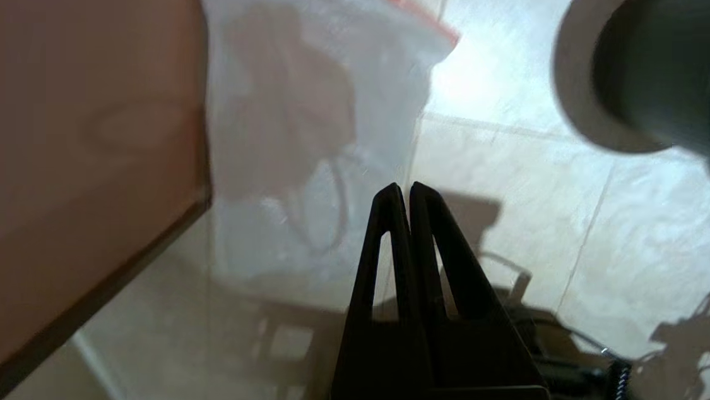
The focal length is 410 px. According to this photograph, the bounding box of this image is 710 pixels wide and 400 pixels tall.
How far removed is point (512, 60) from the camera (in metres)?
0.586

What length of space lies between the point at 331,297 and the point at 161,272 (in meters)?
0.295

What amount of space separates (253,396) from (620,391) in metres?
0.631

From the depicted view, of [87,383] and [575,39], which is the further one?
[87,383]

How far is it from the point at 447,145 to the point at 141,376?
71.8cm

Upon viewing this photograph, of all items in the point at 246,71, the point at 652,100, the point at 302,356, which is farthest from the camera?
the point at 302,356

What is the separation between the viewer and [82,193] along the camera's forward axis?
331 mm

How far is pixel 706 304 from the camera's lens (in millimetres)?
697

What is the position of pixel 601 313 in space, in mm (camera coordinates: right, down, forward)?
(437, 201, 712)

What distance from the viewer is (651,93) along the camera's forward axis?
0.460 meters

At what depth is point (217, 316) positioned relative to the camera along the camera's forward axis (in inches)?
29.45

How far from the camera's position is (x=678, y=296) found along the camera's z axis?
0.694m

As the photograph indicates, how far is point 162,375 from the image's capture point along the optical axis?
0.795m

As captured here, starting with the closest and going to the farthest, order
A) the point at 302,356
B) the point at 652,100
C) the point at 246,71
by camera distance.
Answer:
the point at 652,100 → the point at 246,71 → the point at 302,356

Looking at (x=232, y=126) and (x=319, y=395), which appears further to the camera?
(x=319, y=395)

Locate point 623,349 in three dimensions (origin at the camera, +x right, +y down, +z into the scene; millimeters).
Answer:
(492, 273, 731)

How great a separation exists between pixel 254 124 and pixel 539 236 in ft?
1.591

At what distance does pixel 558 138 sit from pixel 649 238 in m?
0.242

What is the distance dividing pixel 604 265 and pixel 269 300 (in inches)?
22.84

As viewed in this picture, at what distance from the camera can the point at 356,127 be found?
2.042ft

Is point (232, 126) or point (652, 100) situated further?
point (232, 126)

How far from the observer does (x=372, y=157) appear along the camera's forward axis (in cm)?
64.1

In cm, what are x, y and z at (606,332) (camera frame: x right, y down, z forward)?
(45.4, 23.9, 72.4)
